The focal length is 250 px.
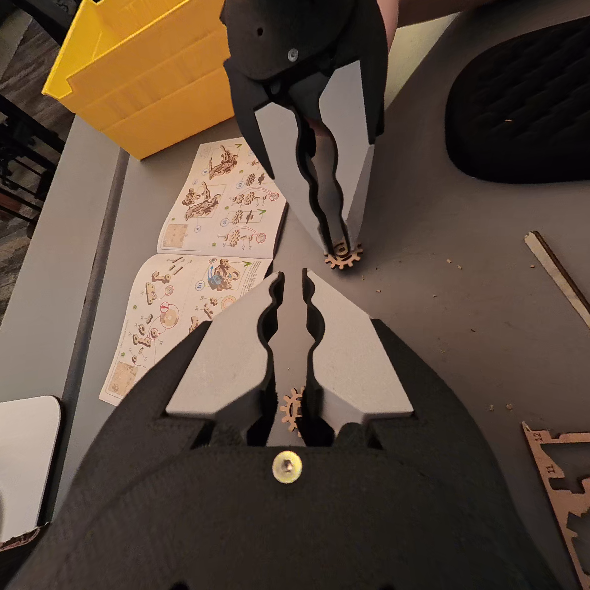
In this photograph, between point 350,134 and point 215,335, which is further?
point 350,134

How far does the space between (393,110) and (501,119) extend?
0.092 meters

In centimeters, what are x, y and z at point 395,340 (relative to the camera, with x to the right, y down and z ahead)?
(3.5, 1.6, 8.6)

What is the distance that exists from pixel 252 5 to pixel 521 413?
26.2cm

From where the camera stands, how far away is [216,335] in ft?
0.291

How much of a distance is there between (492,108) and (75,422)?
0.430m

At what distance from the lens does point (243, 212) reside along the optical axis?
24.3cm

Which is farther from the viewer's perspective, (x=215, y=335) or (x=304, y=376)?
(x=304, y=376)

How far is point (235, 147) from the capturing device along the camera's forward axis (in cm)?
28.6

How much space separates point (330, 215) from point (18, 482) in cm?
36.8

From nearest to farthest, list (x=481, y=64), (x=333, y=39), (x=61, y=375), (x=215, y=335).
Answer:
(x=215, y=335)
(x=333, y=39)
(x=481, y=64)
(x=61, y=375)

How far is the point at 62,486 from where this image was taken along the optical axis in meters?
0.212

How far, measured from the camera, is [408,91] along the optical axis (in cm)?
22.9

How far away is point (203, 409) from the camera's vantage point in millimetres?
65

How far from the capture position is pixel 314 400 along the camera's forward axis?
7.5 cm

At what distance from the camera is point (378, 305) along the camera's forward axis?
0.175m

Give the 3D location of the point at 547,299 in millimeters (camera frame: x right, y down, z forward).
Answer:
(147, 3, 144)
